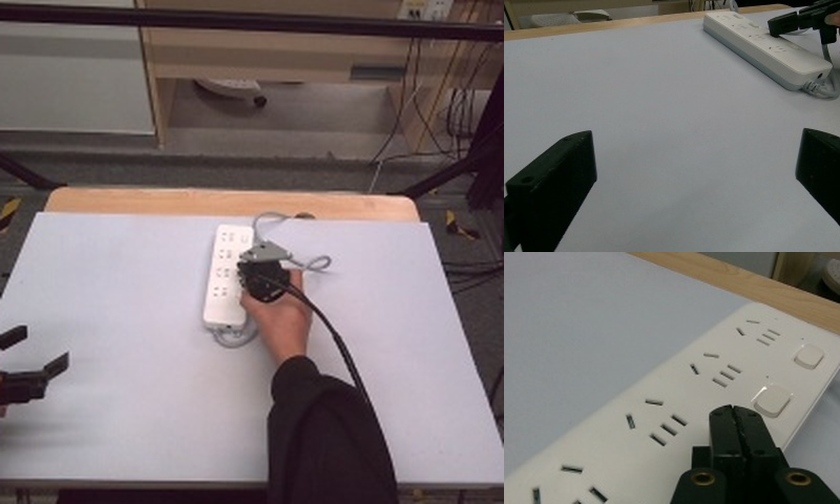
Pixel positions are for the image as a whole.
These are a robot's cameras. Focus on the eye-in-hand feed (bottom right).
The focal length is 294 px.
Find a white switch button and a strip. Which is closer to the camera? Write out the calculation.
White switch button: pixel (771, 399), depth ≈ 13.0 cm
Strip: pixel (643, 447), depth ≈ 10.9 cm
Comparison: 10.9 < 13.0
Closer: strip
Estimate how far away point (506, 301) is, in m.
0.215
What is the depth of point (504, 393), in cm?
15.7
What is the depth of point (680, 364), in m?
0.141
